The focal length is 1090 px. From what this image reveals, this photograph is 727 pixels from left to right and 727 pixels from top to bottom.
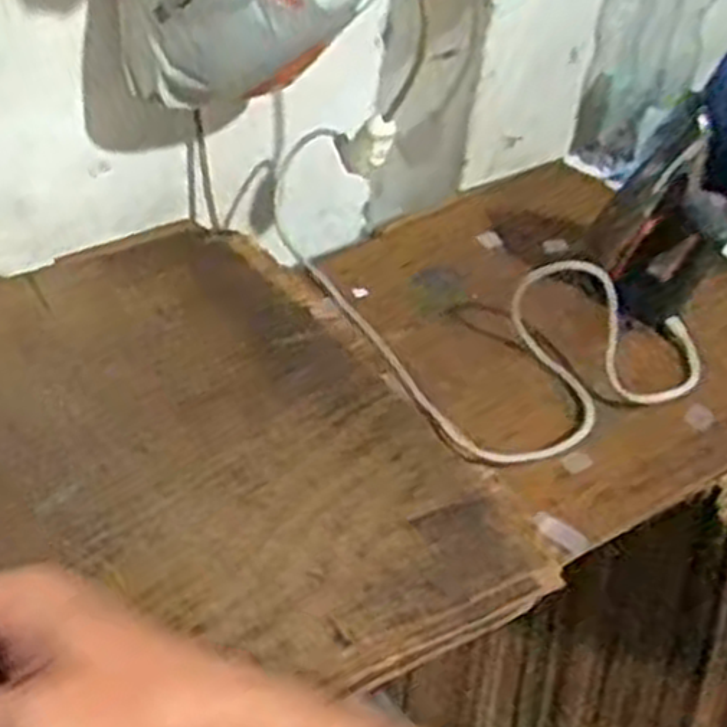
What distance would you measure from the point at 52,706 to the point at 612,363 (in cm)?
82.2

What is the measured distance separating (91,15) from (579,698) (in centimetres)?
93.4

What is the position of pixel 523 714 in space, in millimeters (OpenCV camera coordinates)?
(187, 426, 1366)

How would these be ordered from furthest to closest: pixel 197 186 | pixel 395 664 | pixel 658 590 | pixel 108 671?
pixel 197 186, pixel 658 590, pixel 395 664, pixel 108 671

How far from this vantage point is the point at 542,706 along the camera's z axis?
4.394ft

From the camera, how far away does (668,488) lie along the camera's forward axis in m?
1.032

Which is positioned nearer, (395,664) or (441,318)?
(395,664)

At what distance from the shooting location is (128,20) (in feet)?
3.519

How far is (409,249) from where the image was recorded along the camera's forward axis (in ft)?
4.413

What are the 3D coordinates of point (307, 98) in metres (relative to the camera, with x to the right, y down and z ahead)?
(-0.074, -0.331, 1.373)

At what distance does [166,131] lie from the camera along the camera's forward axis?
4.194 ft

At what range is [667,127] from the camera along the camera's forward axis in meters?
1.331

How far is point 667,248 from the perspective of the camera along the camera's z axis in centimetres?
113.4

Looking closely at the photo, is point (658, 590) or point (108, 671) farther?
point (658, 590)

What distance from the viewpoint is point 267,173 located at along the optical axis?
1.404 metres

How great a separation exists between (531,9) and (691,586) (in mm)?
640

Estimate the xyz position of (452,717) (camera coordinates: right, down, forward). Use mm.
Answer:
(122, 509, 1603)

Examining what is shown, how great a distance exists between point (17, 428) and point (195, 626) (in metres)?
0.264

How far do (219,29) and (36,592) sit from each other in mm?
758

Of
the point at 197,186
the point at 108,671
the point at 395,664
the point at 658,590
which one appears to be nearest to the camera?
the point at 108,671

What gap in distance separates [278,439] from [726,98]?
2.343 ft

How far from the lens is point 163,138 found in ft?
4.200

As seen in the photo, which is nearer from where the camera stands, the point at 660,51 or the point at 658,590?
the point at 658,590
